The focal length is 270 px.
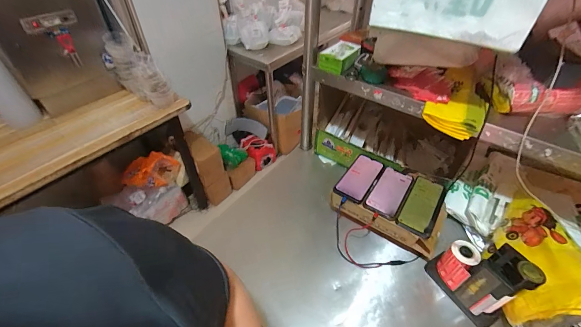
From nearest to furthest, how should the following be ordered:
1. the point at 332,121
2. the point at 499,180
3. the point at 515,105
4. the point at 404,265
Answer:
the point at 515,105, the point at 404,265, the point at 499,180, the point at 332,121

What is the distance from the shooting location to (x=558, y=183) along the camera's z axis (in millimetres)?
710

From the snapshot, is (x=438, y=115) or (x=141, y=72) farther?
(x=141, y=72)

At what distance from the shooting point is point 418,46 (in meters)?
0.59

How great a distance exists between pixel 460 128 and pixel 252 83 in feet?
4.42

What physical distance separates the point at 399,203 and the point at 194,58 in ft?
4.24

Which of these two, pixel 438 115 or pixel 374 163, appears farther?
pixel 374 163

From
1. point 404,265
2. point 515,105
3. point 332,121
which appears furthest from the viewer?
point 332,121

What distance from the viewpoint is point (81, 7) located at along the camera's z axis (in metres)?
0.93

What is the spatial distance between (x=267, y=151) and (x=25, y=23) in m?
1.16

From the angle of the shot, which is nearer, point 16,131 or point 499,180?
point 499,180

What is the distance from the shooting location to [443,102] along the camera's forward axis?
0.56 m

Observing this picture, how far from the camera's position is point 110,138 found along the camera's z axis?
0.97m

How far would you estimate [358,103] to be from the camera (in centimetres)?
87.3

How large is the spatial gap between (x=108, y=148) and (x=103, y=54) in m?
0.39

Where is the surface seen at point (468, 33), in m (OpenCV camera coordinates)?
(0.283, -0.207, 0.430)

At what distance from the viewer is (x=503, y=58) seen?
51.7 cm

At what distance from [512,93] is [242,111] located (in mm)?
1508

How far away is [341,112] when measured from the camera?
874mm

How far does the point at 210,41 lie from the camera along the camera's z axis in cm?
138.4

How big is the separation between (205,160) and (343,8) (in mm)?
1125

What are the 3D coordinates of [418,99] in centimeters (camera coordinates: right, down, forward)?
(27.6, -13.8, 58.2)

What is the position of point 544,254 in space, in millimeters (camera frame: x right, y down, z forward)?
(472, 169, 506)
